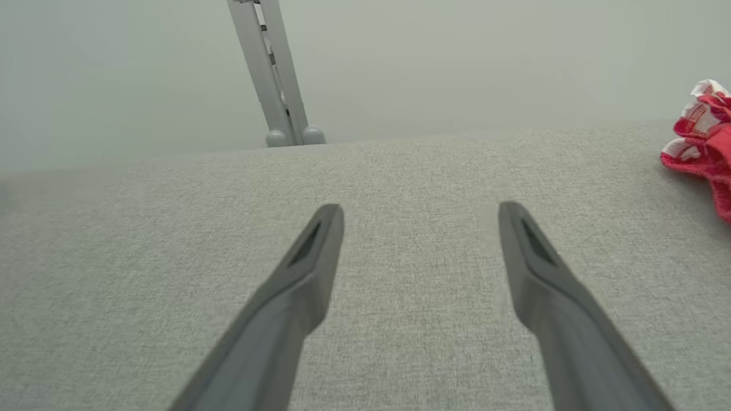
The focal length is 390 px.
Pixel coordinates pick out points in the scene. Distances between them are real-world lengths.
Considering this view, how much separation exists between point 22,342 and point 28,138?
2.544ft

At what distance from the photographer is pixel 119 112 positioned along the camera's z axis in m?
0.762

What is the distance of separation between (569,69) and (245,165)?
1.854 ft

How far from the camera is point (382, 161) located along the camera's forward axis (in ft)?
1.157

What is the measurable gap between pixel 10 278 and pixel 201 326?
165mm

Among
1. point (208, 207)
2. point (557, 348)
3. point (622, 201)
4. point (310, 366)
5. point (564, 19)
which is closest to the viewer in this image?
point (557, 348)

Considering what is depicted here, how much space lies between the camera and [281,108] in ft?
2.403

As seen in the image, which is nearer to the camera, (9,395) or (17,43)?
(9,395)

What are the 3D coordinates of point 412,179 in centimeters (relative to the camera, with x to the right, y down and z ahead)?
(3.8, -2.1, 31.8)

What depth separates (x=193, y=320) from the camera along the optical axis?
0.748 feet

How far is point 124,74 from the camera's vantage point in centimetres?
71.5

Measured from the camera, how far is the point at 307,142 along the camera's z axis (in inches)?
30.06

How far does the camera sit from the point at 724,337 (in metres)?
0.170

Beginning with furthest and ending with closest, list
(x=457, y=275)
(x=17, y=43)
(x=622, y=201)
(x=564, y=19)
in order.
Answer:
1. (x=17, y=43)
2. (x=564, y=19)
3. (x=622, y=201)
4. (x=457, y=275)

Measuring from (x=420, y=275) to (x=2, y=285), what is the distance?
10.98 inches

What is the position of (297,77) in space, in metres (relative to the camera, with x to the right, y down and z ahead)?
(-0.119, -0.226, 0.692)

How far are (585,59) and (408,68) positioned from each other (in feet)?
1.000

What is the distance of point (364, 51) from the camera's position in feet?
2.139

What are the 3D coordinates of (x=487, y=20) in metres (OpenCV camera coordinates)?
(0.196, -0.299, 0.602)

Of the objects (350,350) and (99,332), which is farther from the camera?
(99,332)

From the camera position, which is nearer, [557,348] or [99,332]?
[557,348]

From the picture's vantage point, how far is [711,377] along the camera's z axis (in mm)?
158

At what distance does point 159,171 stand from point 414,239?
27.8 centimetres
